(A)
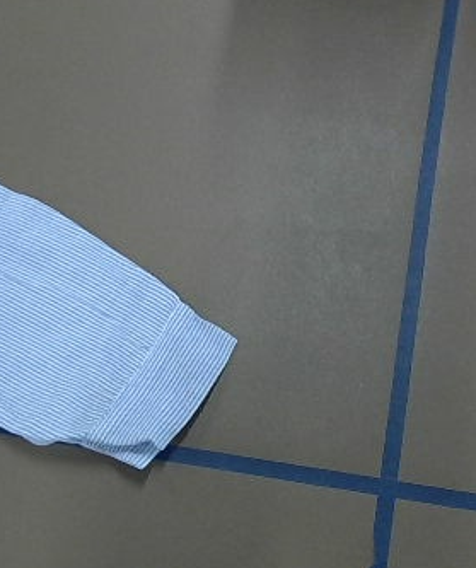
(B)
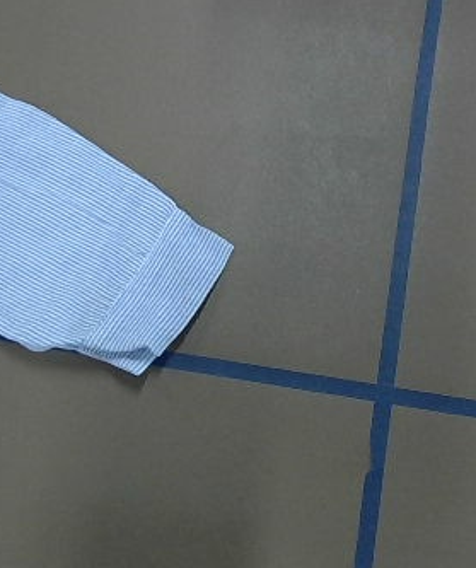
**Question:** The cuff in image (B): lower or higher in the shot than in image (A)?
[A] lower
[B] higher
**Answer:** [B]

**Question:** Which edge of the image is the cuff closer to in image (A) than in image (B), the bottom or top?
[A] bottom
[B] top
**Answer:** [A]

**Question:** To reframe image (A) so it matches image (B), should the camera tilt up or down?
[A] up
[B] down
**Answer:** [B]

